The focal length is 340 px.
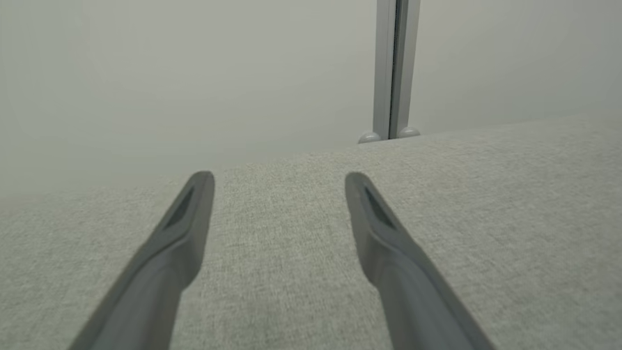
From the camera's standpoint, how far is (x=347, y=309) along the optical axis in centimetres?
13.4

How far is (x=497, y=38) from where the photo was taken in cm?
54.6

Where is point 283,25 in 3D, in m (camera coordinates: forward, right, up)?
(0.475, -0.039, 0.214)

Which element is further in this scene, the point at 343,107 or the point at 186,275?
the point at 343,107

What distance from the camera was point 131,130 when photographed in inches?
20.06

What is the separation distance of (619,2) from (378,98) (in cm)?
42.6

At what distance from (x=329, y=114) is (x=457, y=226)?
1.326 ft

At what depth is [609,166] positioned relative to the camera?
0.215m

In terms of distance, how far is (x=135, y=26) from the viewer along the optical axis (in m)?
0.440

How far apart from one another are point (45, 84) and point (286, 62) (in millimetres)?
351

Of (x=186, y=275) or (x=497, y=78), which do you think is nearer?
(x=186, y=275)

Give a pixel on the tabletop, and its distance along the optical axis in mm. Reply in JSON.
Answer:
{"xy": [540, 231], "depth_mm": 166}

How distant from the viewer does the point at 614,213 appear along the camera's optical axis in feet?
0.570

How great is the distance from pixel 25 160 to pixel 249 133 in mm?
358

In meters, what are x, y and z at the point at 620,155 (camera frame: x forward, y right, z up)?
(0.228, 0.203, 0.013)

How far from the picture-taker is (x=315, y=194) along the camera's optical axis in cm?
21.1

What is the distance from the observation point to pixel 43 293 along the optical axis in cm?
15.0

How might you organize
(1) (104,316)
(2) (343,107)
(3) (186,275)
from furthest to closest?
(2) (343,107), (3) (186,275), (1) (104,316)
